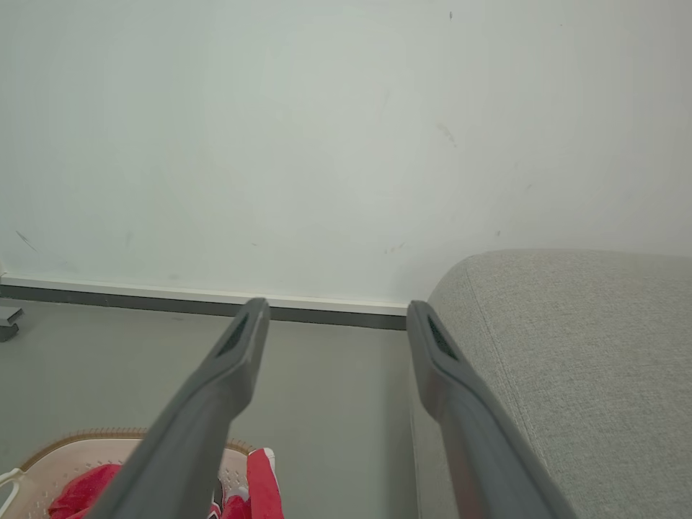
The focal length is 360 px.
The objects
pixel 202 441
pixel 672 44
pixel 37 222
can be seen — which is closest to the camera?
pixel 202 441

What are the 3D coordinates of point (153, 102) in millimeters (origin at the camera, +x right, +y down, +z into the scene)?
(-332, -271, 615)

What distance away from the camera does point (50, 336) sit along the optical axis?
74.7 cm

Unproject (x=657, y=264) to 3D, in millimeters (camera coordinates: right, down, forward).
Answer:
(339, 4, 374)

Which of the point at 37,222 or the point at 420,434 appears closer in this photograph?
the point at 420,434

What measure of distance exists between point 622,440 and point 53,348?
37.63 inches

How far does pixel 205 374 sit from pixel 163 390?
0.676 m

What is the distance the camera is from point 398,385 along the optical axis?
0.667 meters

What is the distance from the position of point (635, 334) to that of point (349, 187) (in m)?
0.487

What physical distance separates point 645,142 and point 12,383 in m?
1.222

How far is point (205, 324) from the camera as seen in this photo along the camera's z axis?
804mm

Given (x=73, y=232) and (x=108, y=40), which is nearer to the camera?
(x=108, y=40)

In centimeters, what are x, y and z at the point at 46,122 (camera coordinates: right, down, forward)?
(-55.7, -25.7, 64.3)

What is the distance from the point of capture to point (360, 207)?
67.6cm

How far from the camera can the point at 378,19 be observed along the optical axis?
1.754 ft

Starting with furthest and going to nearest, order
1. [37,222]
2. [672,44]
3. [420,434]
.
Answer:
[37,222] > [672,44] > [420,434]

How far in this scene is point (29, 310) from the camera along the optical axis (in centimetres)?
81.8

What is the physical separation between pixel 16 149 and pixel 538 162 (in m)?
0.979

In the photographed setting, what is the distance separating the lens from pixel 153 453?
6.0 centimetres

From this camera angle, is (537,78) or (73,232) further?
(73,232)

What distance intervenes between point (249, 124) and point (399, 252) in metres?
0.363

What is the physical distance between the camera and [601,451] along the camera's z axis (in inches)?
8.02

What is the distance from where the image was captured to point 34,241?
2.544 ft
